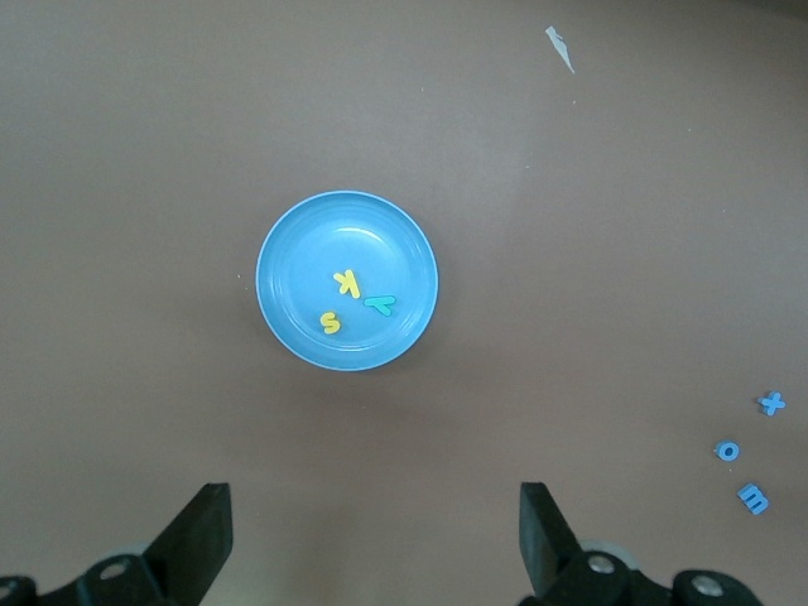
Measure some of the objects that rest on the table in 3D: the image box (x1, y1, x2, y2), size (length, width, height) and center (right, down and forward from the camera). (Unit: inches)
1. blue plate: [256, 191, 438, 371]; [7.6, 7.5, 0.8]; [-2.5, -0.9, 21.7] in

